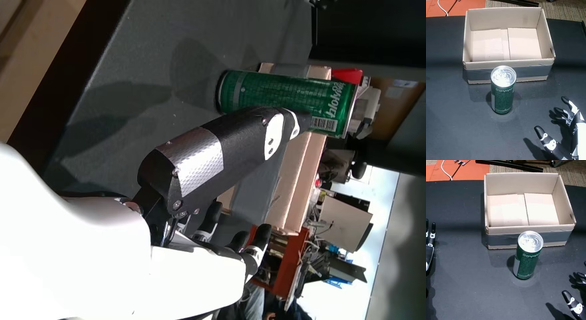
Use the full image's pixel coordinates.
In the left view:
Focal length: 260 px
Work out how far the can seen at (286, 100) is from the point at (66, 68). Round it. Reply in plain English.
approx 18cm
Please report the distance between the lens and the can seen at (286, 100). Round it. Reply in plain English.
Somewhere near 24cm.
Which lies at the greater depth: the point at (276, 55) or the point at (77, 176)? Reply in plain English.
The point at (276, 55) is farther.
Is the point at (125, 191) farther from the camera than the point at (61, 146), or is it the other way around? Reply in plain English.
The point at (125, 191) lies farther out.
Determine the distance from the point at (276, 55) to the point at (77, 176). Round it. Reply in plain English.
That's roughly 37cm.
Calculate the distance from the point at (61, 146) to the point at (125, 191). Round it. Reply in plain English.
It's about 6cm.
